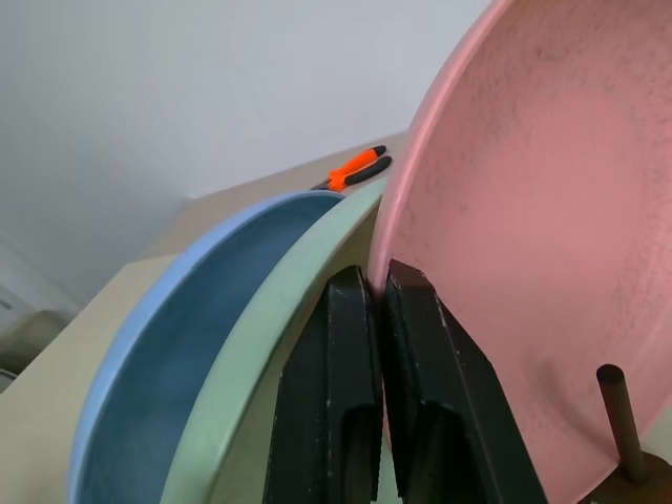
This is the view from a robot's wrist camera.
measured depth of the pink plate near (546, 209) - 13.3 centimetres.
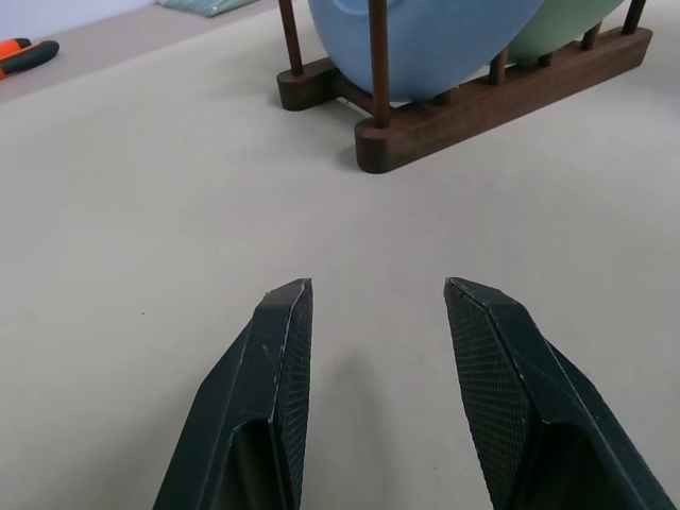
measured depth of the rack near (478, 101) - 22.2 centimetres.
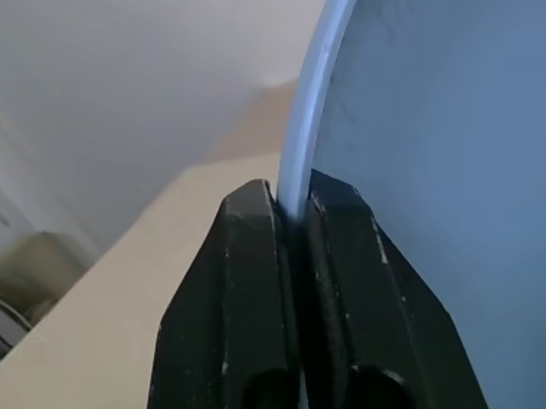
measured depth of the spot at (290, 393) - 6.4 centimetres.
